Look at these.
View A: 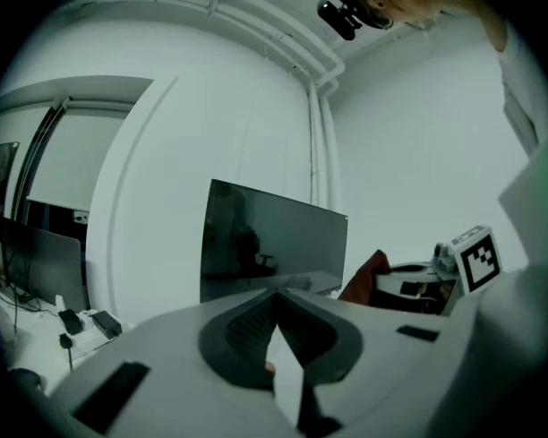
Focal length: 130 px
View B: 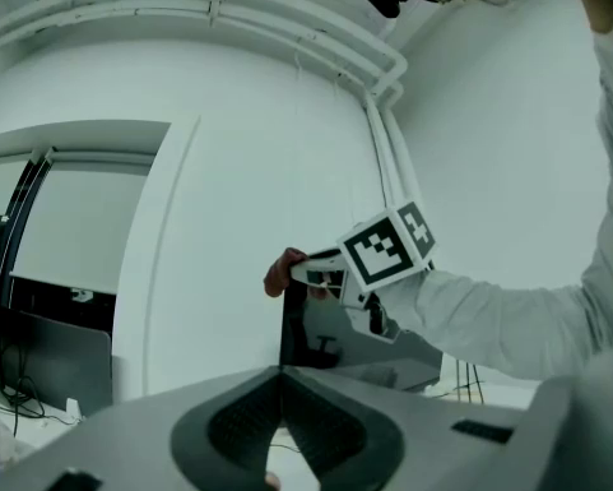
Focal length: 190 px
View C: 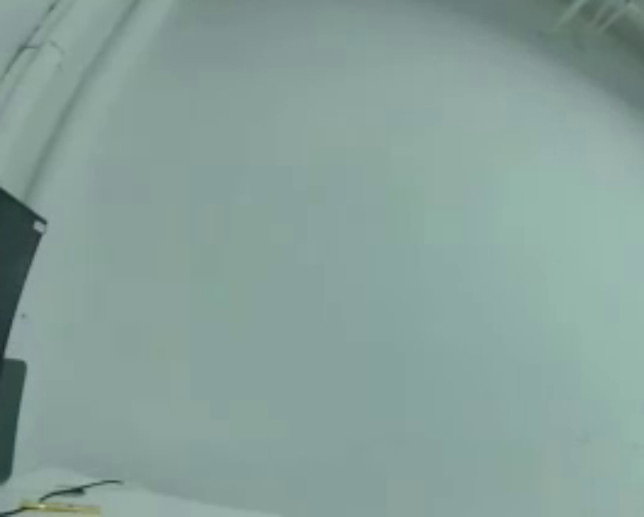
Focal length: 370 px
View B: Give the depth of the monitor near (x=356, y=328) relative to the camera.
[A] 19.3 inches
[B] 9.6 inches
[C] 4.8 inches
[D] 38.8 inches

B

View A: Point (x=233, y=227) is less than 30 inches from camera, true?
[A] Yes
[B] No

A

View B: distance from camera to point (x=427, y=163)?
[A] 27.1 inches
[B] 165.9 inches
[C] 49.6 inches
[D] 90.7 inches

C

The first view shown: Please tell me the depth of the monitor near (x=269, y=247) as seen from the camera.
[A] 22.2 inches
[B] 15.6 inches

B

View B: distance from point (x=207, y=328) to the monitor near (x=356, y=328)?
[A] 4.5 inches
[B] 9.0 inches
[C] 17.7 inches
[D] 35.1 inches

C

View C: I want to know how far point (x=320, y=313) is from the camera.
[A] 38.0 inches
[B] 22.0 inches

A

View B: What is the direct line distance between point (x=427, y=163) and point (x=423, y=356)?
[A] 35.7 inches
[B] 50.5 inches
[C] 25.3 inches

B

